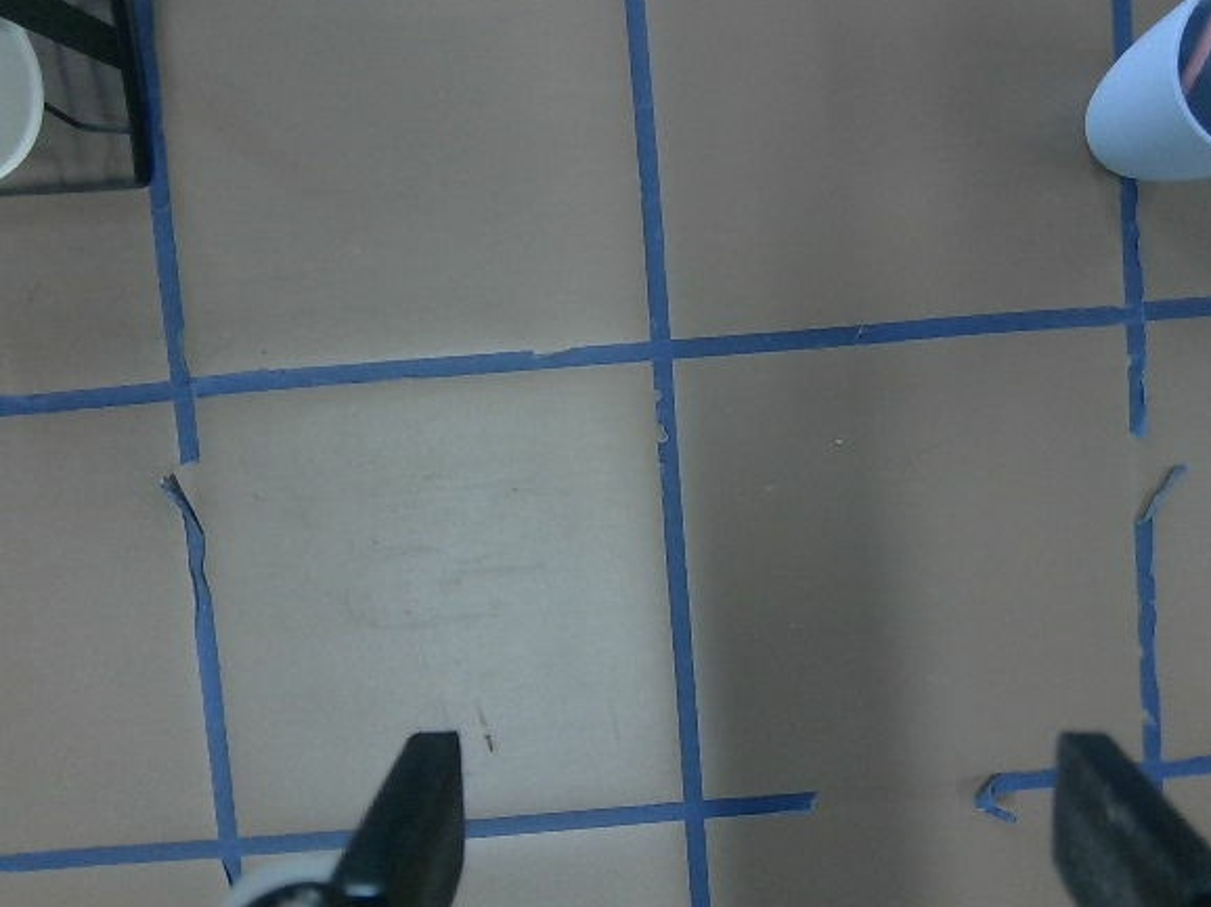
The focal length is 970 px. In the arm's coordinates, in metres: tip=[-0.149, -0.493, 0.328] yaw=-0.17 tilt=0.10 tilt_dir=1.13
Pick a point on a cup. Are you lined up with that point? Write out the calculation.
Cup: at (21, 74)
Going straight down, the gripper lands at: (689, 511)
Gap right in the image ≈ -0.280 m
Gap up in the image ≈ 0.201 m
Image right, in the arm's axes = (cos(yaw), sin(yaw)) = (cos(-0.17), sin(-0.17)) = (0.986, -0.169)
Image up, in the arm's axes = (-sin(yaw), cos(yaw)) = (0.169, 0.986)
Move = gap right × image right + gap up × image up = -0.280 × (0.986, -0.169) + 0.201 × (0.169, 0.986) = (-0.242, 0.246) m
Target = tip + move = (-0.149, -0.493) + (-0.242, 0.246) = (-0.391, -0.247) m
Distance to move = √((-0.242)² + 0.246²) = 0.345 m
Lined up (within 0.02 m)? 0.345 ≥ 0.02, so no
